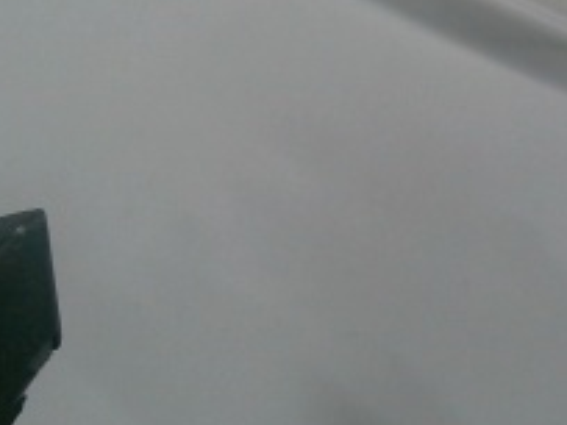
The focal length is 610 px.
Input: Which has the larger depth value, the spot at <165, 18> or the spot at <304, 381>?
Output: The spot at <165, 18>
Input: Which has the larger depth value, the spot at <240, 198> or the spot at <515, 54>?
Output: The spot at <515, 54>
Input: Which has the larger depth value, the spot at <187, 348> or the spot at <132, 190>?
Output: The spot at <132, 190>
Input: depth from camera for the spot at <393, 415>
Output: ~16.1 cm
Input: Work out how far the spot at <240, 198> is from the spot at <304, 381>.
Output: ~6.5 cm
